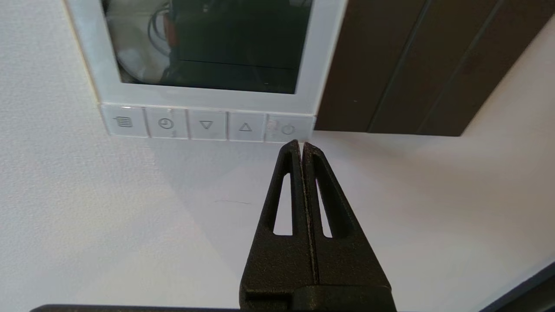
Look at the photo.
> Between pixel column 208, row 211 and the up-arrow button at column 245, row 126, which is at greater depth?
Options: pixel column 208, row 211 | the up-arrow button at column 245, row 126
pixel column 208, row 211
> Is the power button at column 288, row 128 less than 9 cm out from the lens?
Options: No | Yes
No
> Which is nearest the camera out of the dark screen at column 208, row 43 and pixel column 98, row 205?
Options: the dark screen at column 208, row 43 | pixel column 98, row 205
the dark screen at column 208, row 43
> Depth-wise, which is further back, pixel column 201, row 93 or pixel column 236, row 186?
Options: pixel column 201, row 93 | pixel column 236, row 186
pixel column 236, row 186
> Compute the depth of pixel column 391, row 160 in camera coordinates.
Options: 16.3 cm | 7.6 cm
16.3 cm
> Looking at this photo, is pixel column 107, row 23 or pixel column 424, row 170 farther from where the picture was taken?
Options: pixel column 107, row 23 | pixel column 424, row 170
pixel column 424, row 170
